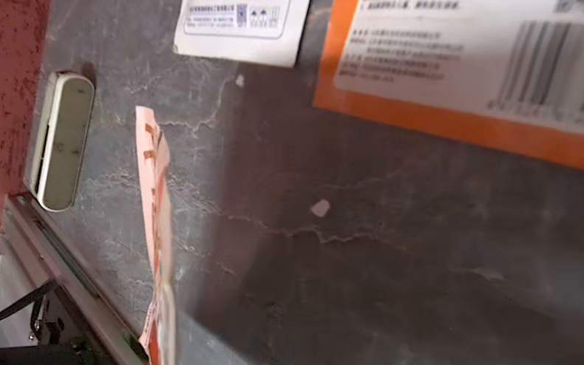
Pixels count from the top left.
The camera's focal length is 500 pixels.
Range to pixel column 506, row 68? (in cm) 16.5 cm
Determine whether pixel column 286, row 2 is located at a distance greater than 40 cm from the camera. No
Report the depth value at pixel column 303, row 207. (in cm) 21.4 cm
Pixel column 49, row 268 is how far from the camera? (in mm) 423 mm
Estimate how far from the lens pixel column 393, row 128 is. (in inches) 7.5 in
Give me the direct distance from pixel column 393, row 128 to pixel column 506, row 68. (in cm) 3.8 cm
